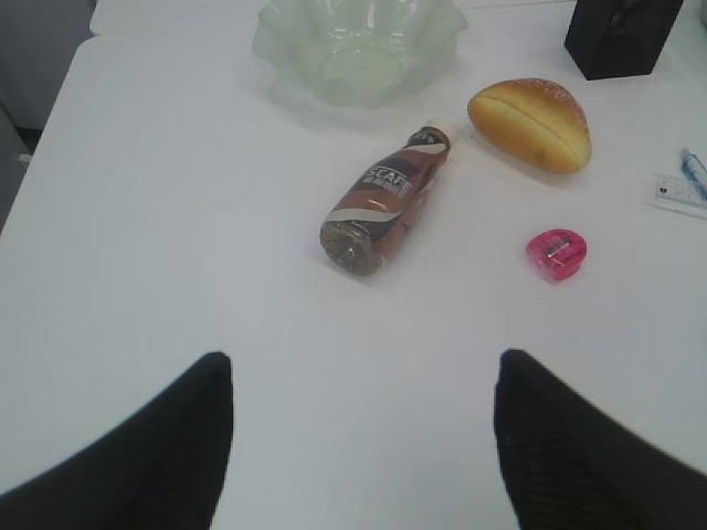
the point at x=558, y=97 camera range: 46.8 cm
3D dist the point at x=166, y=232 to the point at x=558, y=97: 35.4 cm
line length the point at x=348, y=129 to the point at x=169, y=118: 18.5 cm
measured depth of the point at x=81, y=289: 43.0 cm
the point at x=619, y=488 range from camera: 6.9 cm
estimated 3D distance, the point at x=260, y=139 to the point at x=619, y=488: 50.3 cm
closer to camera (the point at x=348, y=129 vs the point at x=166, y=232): the point at x=166, y=232
